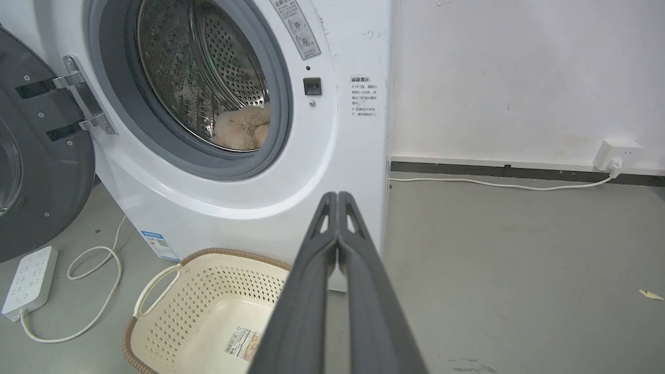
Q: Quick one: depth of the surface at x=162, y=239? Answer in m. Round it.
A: Measured from the camera, the surface at x=162, y=239 is 0.64 m away.
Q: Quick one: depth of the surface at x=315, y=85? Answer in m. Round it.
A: Measured from the camera, the surface at x=315, y=85 is 0.33 m away.
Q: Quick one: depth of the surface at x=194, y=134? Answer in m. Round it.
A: Measured from the camera, the surface at x=194, y=134 is 0.55 m away.
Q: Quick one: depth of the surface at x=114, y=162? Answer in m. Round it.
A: Measured from the camera, the surface at x=114, y=162 is 0.50 m away.
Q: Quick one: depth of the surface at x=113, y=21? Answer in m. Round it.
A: Measured from the camera, the surface at x=113, y=21 is 0.37 m away.
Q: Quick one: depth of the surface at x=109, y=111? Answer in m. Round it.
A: Measured from the camera, the surface at x=109, y=111 is 0.45 m away.
